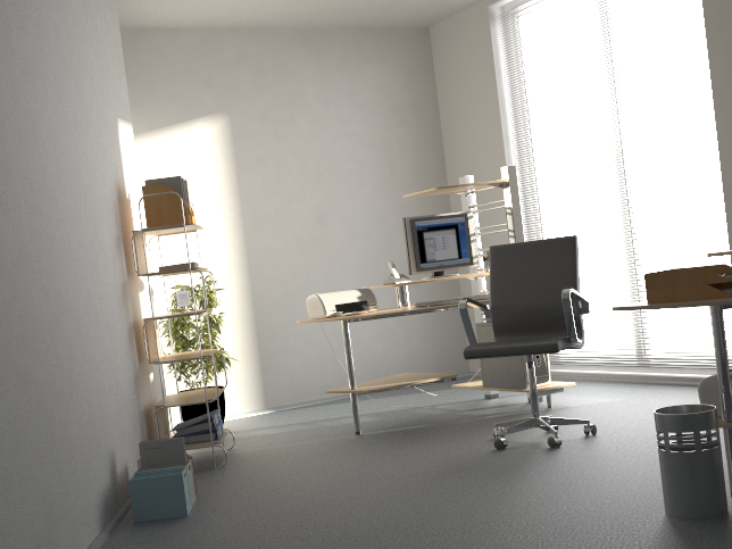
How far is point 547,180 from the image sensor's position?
26.1ft

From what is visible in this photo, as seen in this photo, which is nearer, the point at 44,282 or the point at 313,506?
the point at 44,282

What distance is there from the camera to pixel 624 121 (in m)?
7.20

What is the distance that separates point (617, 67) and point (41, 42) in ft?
14.2

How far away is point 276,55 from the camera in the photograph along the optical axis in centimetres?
799

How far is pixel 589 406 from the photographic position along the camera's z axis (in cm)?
630

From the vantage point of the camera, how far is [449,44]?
8522 millimetres

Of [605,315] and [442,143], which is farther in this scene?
[442,143]

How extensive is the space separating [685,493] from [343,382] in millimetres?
4740

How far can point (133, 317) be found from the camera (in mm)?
5658

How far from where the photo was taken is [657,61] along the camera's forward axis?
266 inches

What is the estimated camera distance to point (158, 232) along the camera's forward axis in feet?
19.3

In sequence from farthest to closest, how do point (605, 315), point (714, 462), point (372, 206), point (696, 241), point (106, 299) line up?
point (372, 206)
point (605, 315)
point (696, 241)
point (106, 299)
point (714, 462)

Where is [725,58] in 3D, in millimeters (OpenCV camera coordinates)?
(2124, -1277, 6219)

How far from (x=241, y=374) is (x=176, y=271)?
2295mm

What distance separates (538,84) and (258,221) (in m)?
2.35

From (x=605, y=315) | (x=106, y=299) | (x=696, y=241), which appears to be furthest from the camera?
(x=605, y=315)

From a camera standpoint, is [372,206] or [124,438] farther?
[372,206]

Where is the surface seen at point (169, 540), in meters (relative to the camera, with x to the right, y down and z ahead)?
(-0.80, 1.08, 4.02)

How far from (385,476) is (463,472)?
0.37m

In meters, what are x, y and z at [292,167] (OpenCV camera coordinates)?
(-0.58, -0.85, 8.00)

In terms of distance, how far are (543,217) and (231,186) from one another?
2446 mm

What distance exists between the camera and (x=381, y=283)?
8351mm
